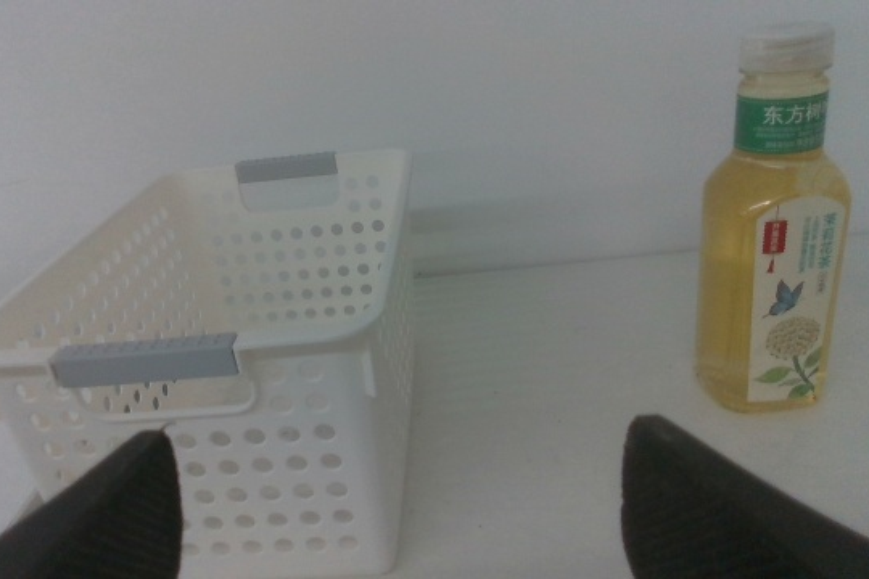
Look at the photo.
To drag a cursor across this photo from the bottle at pixel (776,192) to the grey handle strip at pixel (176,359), which way would you move the mouse, right or left?
left
If a robot sorting these two by position mixed up its rule and ordered them right-to-left instead of left-to-right, which comes first, the grey handle strip or the bottle at pixel (776,192)?
the bottle
If your eyes travel down the frame, which of the bottle at pixel (776,192) or the grey handle strip is the final one they meet?
the grey handle strip
